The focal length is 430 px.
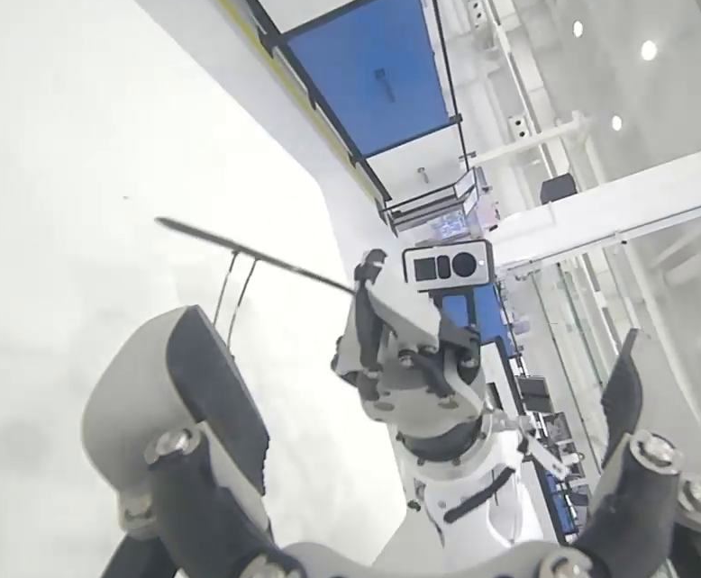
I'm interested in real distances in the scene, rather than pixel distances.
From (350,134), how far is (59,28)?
2.803 metres

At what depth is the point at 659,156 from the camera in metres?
3.497

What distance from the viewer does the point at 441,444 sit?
264 mm

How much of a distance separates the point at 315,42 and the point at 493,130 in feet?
10.416

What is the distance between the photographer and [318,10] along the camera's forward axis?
2079mm

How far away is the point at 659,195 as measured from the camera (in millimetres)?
2491

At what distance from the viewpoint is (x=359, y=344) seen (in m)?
0.194

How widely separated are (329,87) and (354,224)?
82.2 cm

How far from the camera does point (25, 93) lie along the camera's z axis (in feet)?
0.924

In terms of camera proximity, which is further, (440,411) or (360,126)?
(360,126)

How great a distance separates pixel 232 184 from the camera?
467 mm

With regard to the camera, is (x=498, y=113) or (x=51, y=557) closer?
(x=51, y=557)

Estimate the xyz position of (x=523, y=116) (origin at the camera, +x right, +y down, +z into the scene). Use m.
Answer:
(2.088, -2.091, 4.736)

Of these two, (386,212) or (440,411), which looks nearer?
(440,411)

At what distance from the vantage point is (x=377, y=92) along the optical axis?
264.8cm

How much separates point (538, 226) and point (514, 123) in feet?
7.810

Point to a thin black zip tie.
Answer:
[257, 256]

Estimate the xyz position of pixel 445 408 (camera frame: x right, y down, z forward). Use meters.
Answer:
(0.056, 0.071, 0.232)
